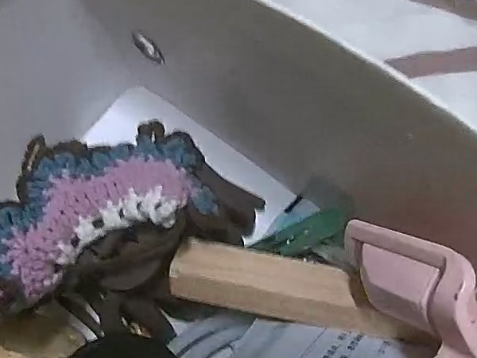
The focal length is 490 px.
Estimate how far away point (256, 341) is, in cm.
15.3
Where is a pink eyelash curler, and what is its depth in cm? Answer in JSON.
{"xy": [418, 282], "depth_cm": 11.8}
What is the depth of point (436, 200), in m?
0.118
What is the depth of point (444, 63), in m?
0.209
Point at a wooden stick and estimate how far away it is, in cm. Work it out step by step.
Pixel: (219, 275)
Edges: (297, 321), (308, 262)
Size in pixels = √((308 − 297)² + (321 − 262)²) = 60 px
Actual size ≈ 1.9 cm
Depth = focal length × actual size ÷ size in pixels = 490 × 1.9 ÷ 60 = 15.5 cm
